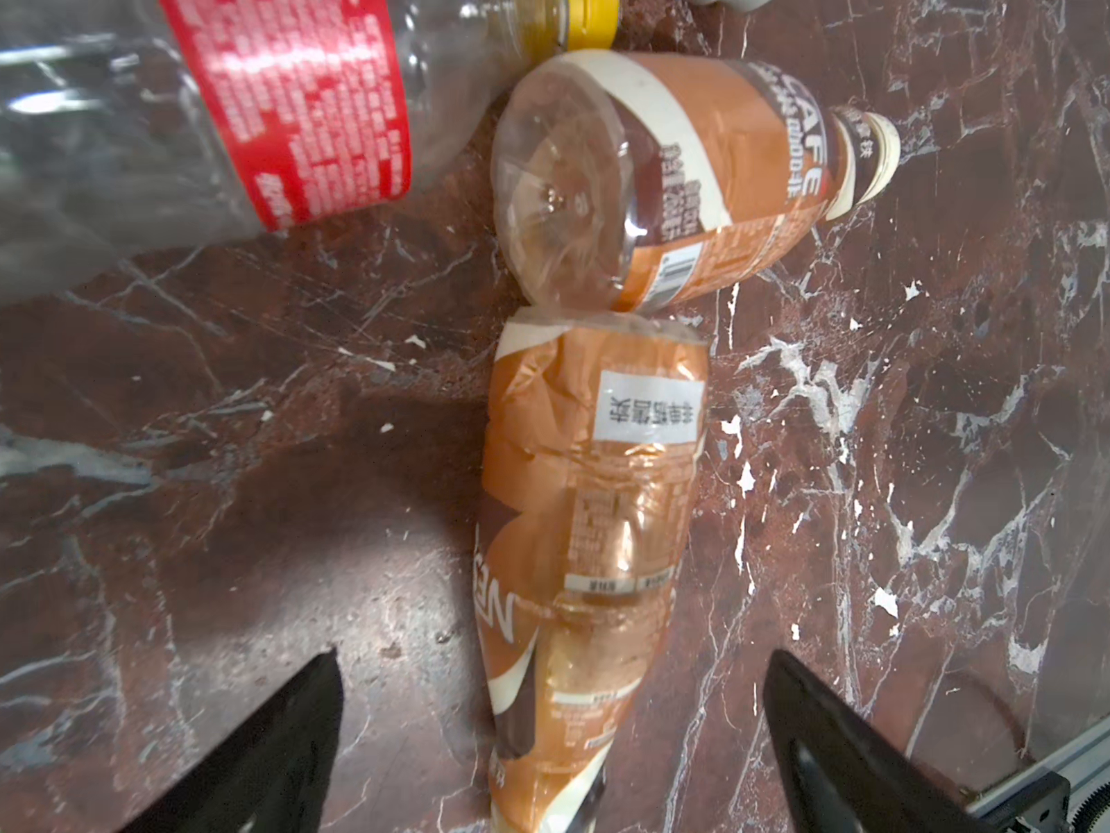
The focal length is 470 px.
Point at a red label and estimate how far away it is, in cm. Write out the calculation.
Pixel: (293, 64)
Edge pixels: (212, 115), (400, 79)
Apparent size = √((400 - 212)² + (115 - 79)²) = 191 px
True size ≈ 2.9 cm
Depth = focal length × true size / apparent size = 470 × 2.9 / 191 = 7.1 cm
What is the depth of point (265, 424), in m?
0.125
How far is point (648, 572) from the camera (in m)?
0.109
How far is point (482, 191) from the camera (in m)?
0.145
